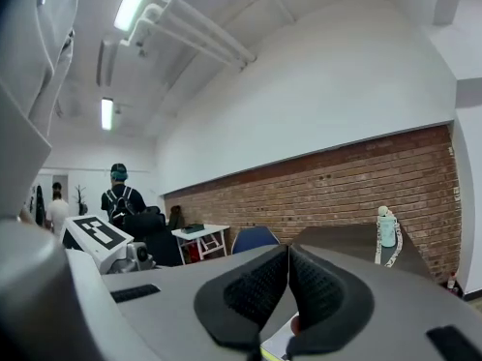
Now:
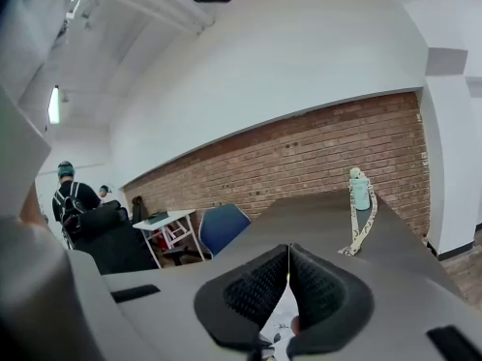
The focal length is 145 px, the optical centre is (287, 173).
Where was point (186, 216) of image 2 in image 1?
[220, 231]
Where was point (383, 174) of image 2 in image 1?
[414, 210]
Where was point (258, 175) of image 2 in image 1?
[292, 202]
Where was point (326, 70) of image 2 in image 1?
[359, 107]
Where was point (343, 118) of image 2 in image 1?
[375, 153]
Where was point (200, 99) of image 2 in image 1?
[244, 129]
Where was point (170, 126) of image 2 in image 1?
[215, 149]
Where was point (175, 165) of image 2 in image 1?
[216, 184]
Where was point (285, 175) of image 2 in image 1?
[317, 205]
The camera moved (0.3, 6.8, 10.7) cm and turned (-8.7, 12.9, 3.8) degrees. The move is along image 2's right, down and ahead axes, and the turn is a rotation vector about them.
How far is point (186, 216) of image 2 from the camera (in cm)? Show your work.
Same point in image 1: (220, 231)
Lens distortion: too large to triangulate
Estimated depth ≈ 172.5 cm
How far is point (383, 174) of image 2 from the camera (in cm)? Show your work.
Same point in image 1: (414, 210)
Lens distortion: too large to triangulate
Estimated depth ≈ 115.8 cm
